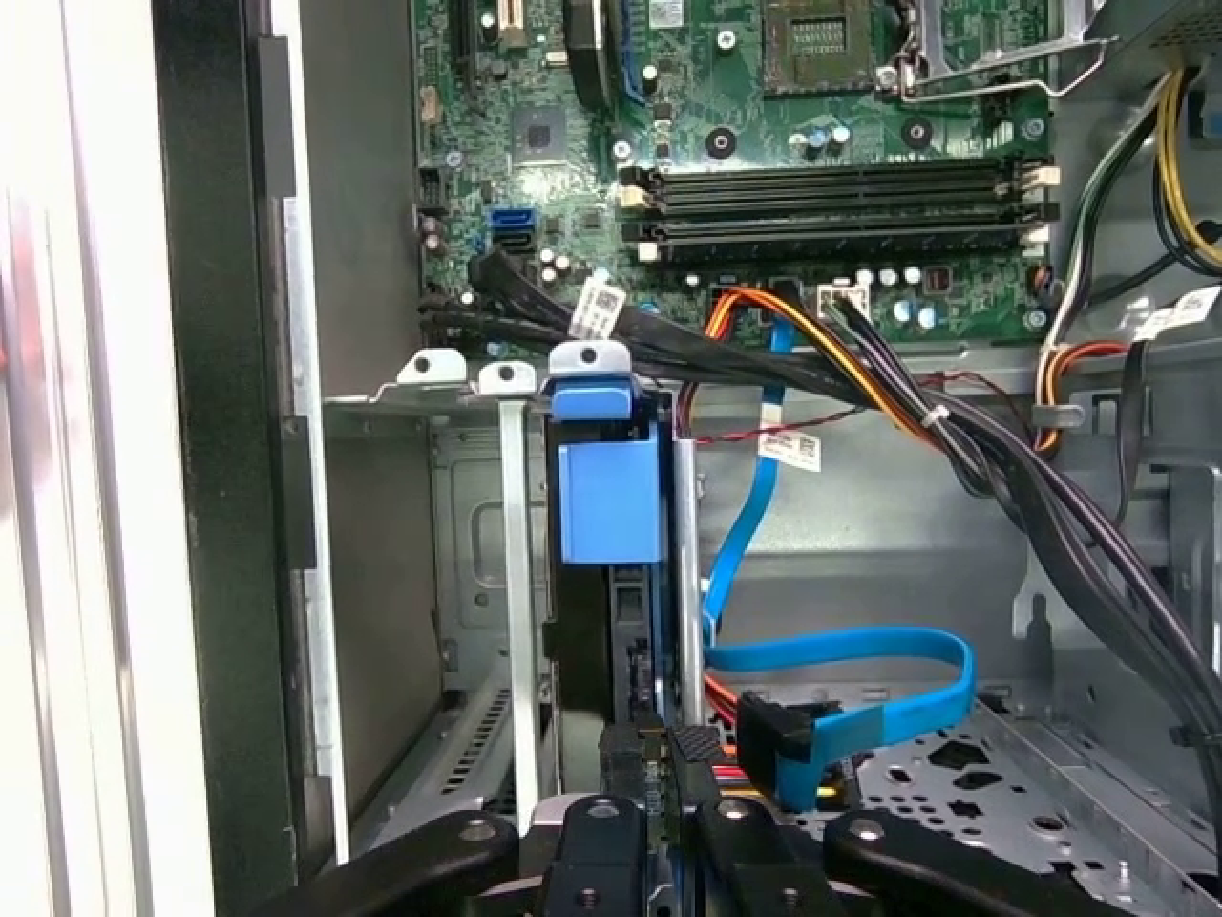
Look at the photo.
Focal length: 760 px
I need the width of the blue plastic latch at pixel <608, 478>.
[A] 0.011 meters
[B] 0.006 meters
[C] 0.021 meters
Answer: C
